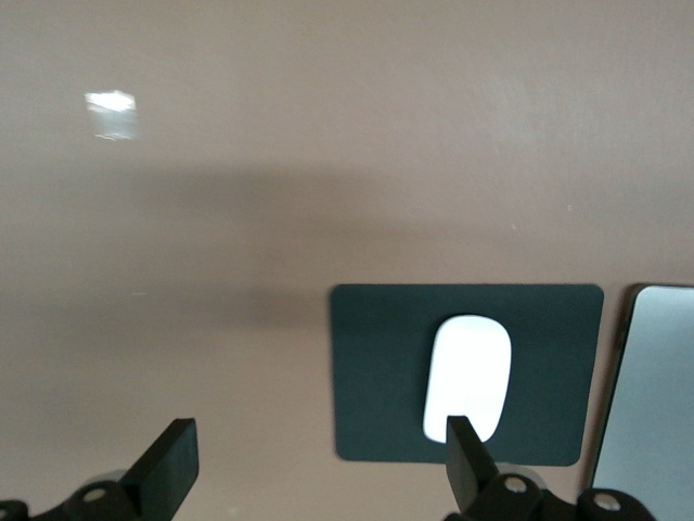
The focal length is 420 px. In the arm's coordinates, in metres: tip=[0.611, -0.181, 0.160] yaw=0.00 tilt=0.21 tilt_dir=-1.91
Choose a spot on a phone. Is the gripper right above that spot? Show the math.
Phone: at (646, 449)
Going straight down, the gripper lands at: (351, 286)
Offset right in the image: about 0.239 m
Offset up in the image: about -0.138 m
Image right, in the arm's axes = (cos(yaw), sin(yaw)) = (cos(0.00), sin(0.00)) = (1.000, 0.000)
Image up, in the arm's axes = (-sin(yaw), cos(yaw)) = (0.000, 1.000)
Move = offset right * image right + offset up * image up = 0.239 * (1.000, 0.000) + (-0.138) * (0.000, 1.000) = (0.239, -0.138) m
Target = tip + move = (0.611, -0.181) + (0.239, -0.138) = (0.850, -0.319) m
Distance to move = sqrt(0.239^2 + (-0.138)^2) = 0.276 m
Lined up (within 0.02 m)? 0.276 >= 0.02, so no
